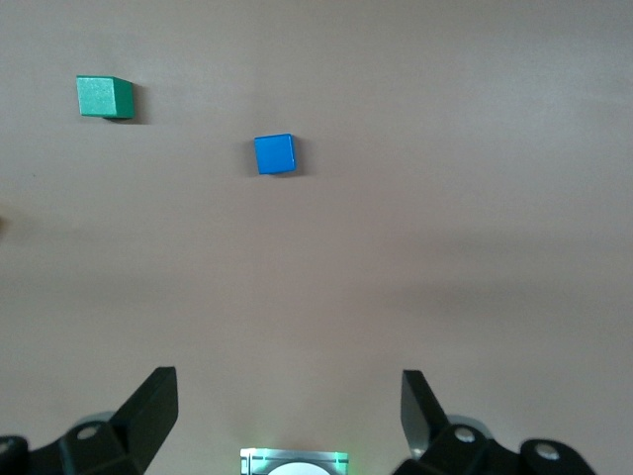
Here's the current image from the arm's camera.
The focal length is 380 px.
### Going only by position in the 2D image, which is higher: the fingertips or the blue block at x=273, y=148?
the blue block at x=273, y=148

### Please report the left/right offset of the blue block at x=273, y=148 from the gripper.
left 4.7 centimeters

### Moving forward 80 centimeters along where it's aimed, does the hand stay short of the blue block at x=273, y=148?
nope

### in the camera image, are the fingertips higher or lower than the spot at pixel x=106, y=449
higher

